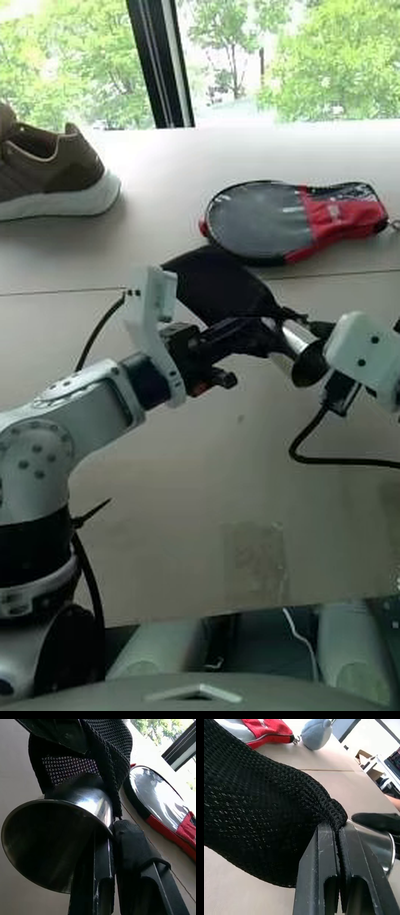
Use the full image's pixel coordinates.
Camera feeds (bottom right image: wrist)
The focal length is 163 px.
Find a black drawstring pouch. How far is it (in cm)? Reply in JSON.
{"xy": [248, 811], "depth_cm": 9.5}
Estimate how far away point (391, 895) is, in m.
0.055
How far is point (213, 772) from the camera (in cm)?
9.9
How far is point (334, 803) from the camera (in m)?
0.095
